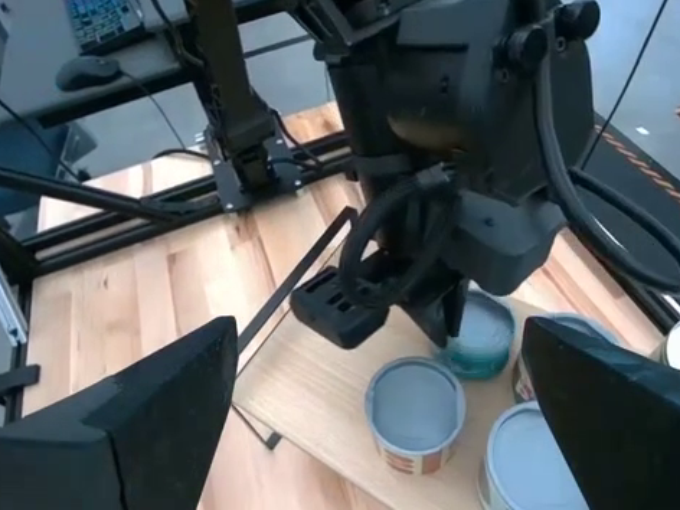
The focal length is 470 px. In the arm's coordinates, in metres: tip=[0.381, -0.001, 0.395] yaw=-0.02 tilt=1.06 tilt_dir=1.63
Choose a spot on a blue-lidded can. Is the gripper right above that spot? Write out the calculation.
Blue-lidded can: pixel (473, 356)
Where the gripper would land: below the picture
Gap right in the picture ≈ 0.052 m
Gap up in the picture ≈ 0.106 m
Picture right, in the arm's axes = (cos(yaw), sin(yaw)) = (cos(-0.02), sin(-0.02)) = (1.000, -0.020)
Picture up, in the arm's axes = (-sin(yaw), cos(yaw)) = (0.020, 1.000)
Move = gap right × picture right + gap up × picture up = 0.052 × (1.000, -0.020) + 0.106 × (0.020, 1.000) = (0.054, 0.105) m
Target = tip + move = (0.381, -0.001) + (0.054, 0.105) = (0.435, 0.104) m
Length of the move = √(0.054² + 0.105²) = 0.118 m
Lined up (within 0.02 m)? 0.118 ≥ 0.02, so no
